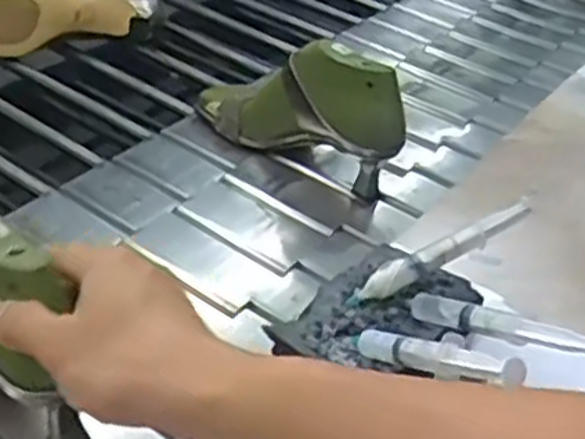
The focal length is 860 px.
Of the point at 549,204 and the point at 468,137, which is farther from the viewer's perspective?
the point at 468,137

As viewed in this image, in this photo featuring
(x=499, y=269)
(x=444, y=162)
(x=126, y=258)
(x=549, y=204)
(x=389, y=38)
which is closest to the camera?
(x=126, y=258)

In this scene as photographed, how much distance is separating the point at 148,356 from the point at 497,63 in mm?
769

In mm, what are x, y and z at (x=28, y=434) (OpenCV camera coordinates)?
(-168, 136, 567)

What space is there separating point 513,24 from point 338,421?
2.954 feet

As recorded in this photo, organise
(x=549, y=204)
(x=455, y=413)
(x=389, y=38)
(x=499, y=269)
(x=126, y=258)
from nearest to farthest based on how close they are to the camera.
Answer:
1. (x=455, y=413)
2. (x=126, y=258)
3. (x=499, y=269)
4. (x=549, y=204)
5. (x=389, y=38)

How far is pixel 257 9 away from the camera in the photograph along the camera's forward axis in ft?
3.685

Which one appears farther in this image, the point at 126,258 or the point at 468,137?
the point at 468,137

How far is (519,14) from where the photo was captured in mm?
1196

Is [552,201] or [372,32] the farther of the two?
[372,32]

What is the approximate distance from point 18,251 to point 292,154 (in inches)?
16.32

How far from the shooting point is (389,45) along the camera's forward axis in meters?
1.082

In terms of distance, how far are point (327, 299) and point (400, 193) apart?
29.5cm

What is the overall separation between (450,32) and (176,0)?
0.364 metres

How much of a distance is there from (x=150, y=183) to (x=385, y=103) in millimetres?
228

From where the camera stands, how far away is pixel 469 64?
1042mm

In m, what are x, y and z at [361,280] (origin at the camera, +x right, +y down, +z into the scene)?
(0.047, 0.041, 0.582)

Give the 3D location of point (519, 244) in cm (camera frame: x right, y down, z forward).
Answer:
(17.7, 1.9, 66.6)

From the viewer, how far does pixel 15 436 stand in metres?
0.567

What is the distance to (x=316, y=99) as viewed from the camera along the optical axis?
76.6 centimetres

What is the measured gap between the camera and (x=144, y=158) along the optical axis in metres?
0.824

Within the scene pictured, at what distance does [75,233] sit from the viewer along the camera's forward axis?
752 millimetres

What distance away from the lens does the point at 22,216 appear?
750 mm
